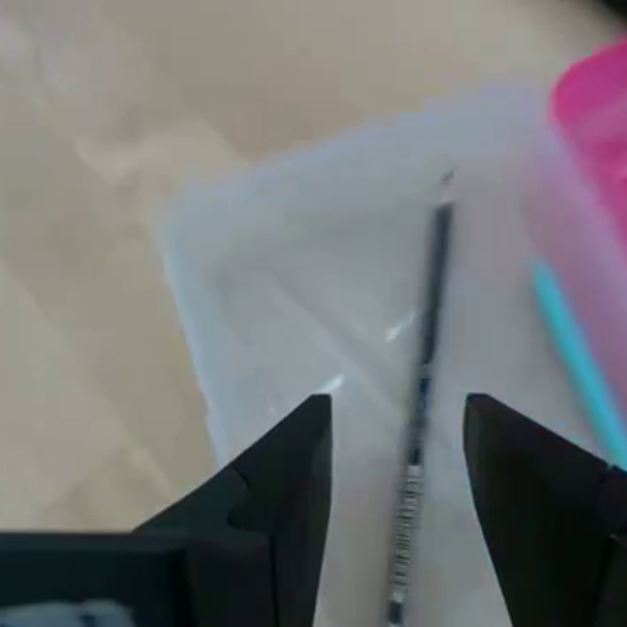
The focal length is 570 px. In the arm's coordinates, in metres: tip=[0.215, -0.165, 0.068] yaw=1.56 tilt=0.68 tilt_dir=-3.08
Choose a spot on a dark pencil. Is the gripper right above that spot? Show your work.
Dark pencil: at (407, 508)
Spot straight below the gripper: (391, 452)
Error right in the picture ≈ 0.004 m
Error up in the picture ≈ -0.017 m
Picture right, in the arm's axes = (cos(yaw), sin(yaw)) = (cos(1.56), sin(1.56)) = (0.011, 1.000)
Picture up, in the arm's axes = (-sin(yaw), cos(yaw)) = (-1.000, 0.011)
Move = error right × picture right + error up × picture up = 0.004 × (0.011, 1.000) + (-0.017) × (-1.000, 0.011) = (0.017, 0.004) m
Target = tip + move = (0.215, -0.165) + (0.017, 0.004) = (0.232, -0.161) m
Length of the move = √(0.017² + 0.004²) = 0.017 m
Lined up (within 0.02 m)? 0.017 < 0.02, so yes
